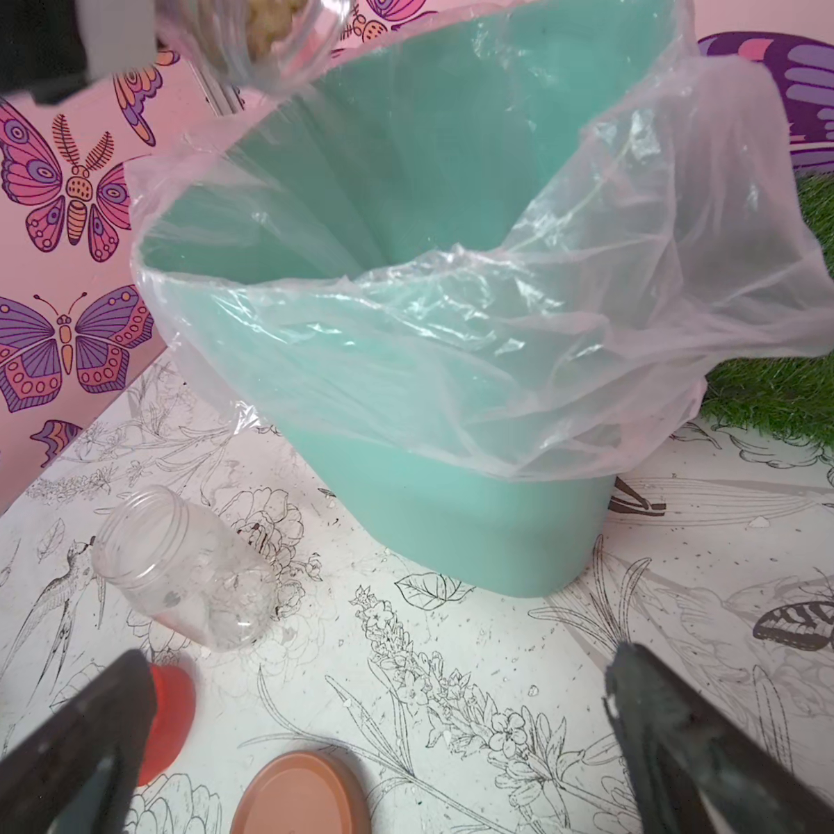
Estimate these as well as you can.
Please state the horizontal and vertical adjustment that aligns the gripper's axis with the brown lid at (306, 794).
Shift 1.8 inches to the left and 8.9 inches down.
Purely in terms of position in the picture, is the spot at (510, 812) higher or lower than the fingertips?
In the picture, the spot at (510, 812) appears lower than the fingertips.
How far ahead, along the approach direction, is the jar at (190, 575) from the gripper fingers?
6.4 inches in the pointing direction.
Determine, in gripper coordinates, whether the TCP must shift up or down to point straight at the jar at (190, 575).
In the gripper frame, pointing straight at the jar at (190, 575) requires the gripper to move down.
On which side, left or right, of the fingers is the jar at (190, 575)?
For the jar at (190, 575), it's left.
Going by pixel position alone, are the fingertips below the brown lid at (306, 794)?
No.
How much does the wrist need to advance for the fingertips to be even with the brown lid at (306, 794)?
Close to 3.6 inches.
